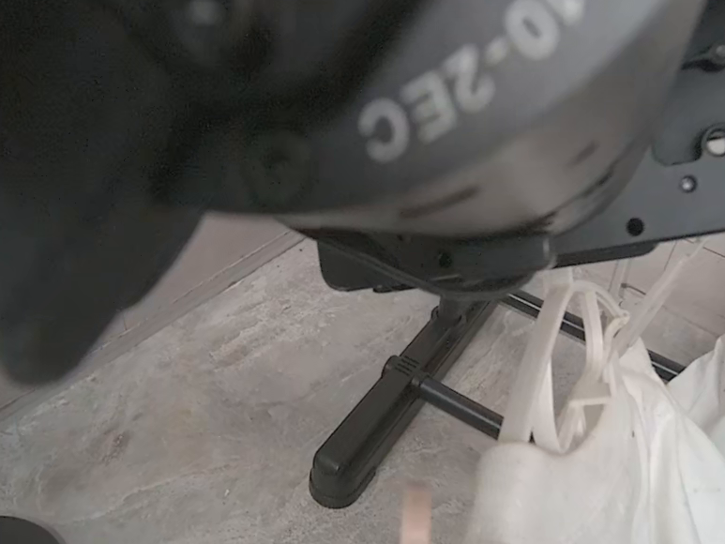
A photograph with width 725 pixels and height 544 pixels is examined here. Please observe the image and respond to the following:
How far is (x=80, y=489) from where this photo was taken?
483 millimetres

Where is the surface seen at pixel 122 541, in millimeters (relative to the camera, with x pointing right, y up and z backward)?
(-163, -174, -453)

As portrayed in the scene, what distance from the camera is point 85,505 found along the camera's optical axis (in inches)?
18.69

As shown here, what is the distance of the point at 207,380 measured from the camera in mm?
567

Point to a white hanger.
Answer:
(567, 355)

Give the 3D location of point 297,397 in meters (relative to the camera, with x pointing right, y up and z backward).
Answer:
(-0.054, -0.102, -0.556)

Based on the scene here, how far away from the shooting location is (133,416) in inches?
21.03

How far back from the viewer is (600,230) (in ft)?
0.42

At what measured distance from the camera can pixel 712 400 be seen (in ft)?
1.67

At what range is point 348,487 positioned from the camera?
0.47 m

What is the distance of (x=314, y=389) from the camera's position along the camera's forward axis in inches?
22.21
